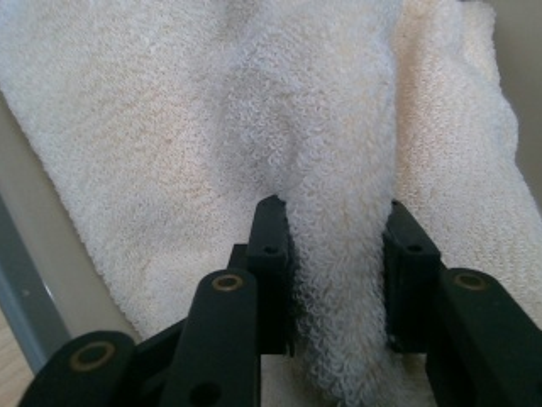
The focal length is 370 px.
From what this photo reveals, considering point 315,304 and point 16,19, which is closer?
point 315,304

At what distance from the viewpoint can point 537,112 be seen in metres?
0.146

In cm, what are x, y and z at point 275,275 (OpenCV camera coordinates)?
(0.1, 1.5, 7.6)

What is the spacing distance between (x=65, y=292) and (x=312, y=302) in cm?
6.9

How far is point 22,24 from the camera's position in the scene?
122 millimetres

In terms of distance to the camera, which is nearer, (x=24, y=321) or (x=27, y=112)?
(x=24, y=321)

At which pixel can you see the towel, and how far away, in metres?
(342, 255), 0.082 metres

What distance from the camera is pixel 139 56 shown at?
0.114 m

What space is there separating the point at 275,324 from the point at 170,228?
1.99 inches

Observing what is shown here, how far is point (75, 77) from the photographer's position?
0.401 feet

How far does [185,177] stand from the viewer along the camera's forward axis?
0.369ft

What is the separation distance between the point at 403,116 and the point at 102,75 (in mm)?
91

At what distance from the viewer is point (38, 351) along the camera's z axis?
0.087 metres

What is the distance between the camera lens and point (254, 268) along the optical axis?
76 mm

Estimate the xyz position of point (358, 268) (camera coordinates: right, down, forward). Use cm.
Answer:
(2.0, 1.5, 8.2)

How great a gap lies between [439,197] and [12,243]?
0.367 feet

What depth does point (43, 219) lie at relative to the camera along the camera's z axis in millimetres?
111

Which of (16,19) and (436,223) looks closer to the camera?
(436,223)
